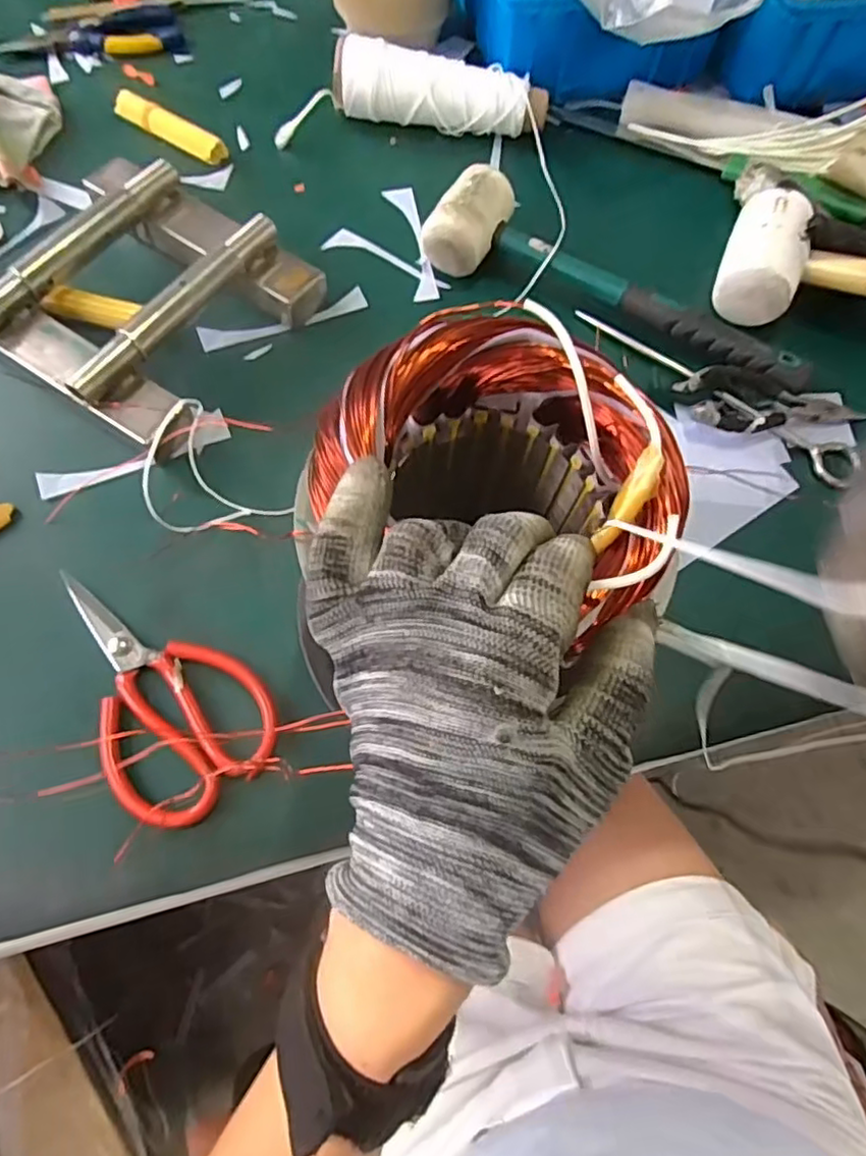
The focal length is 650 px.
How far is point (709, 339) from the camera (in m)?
0.440
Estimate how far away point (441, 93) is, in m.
0.511
